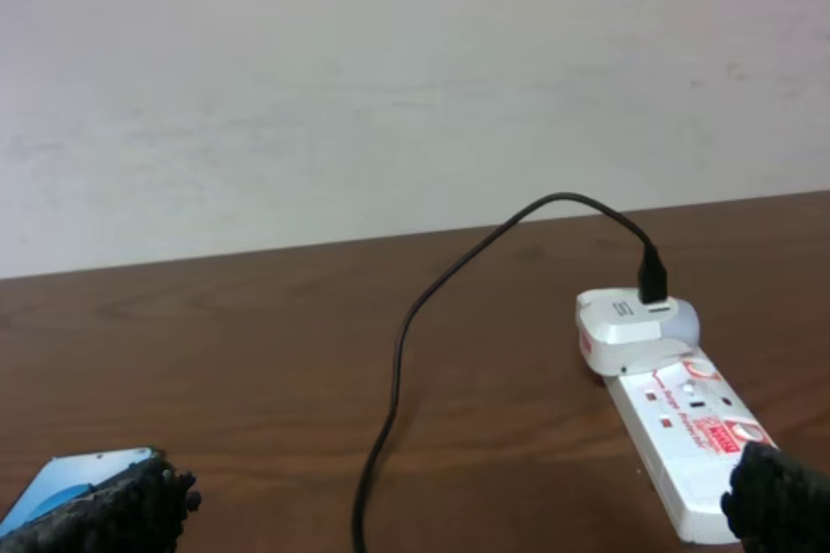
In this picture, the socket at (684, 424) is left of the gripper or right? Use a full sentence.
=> The socket at (684, 424) lies to the gripper's right.
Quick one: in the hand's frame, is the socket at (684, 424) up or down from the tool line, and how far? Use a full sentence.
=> The TCP, moving up or down in the tool frame to center on the socket at (684, 424), needs to go 11.0 centimetres down.
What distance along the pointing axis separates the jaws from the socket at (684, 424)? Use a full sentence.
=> Measured along the approach axis, the fingertips are short of the socket at (684, 424) by 17.1 centimetres.
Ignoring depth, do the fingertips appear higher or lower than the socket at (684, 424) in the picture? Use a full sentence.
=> The fingertips are lower in the picture.
